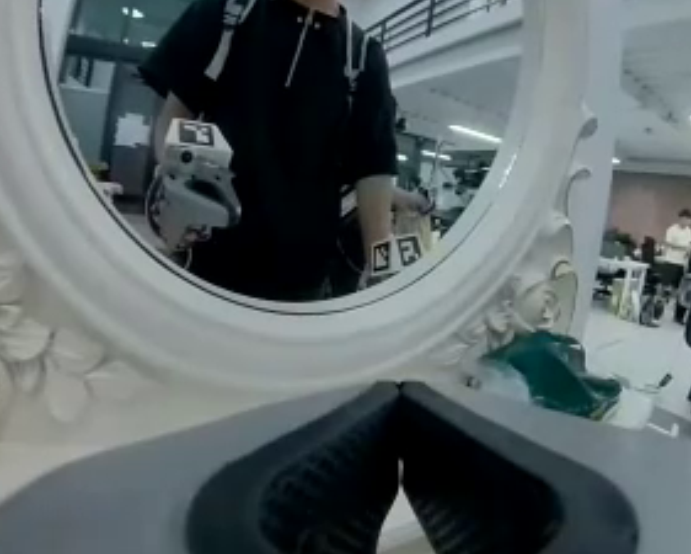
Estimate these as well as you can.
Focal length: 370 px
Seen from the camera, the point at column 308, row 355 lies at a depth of 27.5 centimetres.
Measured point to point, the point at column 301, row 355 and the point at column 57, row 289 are 16.2 centimetres apart.
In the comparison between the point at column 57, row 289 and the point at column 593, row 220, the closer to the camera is the point at column 57, row 289.
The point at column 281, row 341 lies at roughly 26.6 centimetres from the camera.
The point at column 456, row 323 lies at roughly 32.8 centimetres from the camera.
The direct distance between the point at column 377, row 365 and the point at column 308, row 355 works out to 6.1 centimetres.
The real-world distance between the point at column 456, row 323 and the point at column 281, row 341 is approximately 15.6 centimetres.
